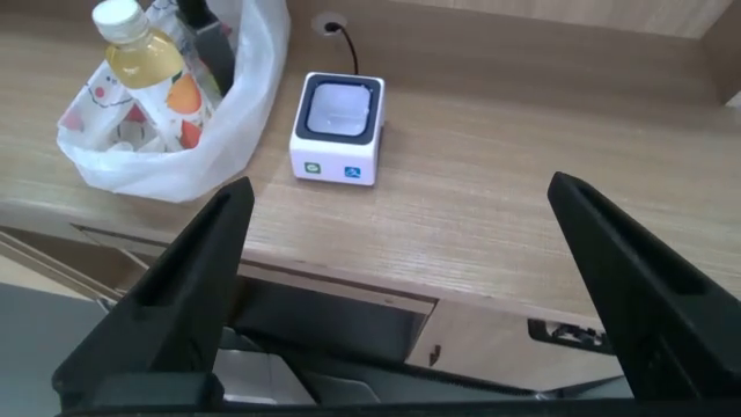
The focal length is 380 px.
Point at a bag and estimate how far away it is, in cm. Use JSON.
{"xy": [101, 125], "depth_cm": 42.3}
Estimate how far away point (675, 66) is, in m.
0.55
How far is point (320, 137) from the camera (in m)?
0.39
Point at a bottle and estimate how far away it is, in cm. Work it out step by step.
Location: (145, 59)
Edge pixels: (127, 88), (178, 52)
Span in the image = √((178 - 127)² + (88 - 52)²) = 62 px
Physical span ≈ 5.9 cm
Distance from the camera = focal length × physical span / span in the image = 380 × 5.9 / 62 = 36.2 cm
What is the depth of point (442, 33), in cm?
56.9
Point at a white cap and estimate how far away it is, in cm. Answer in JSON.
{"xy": [119, 17], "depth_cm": 31.9}
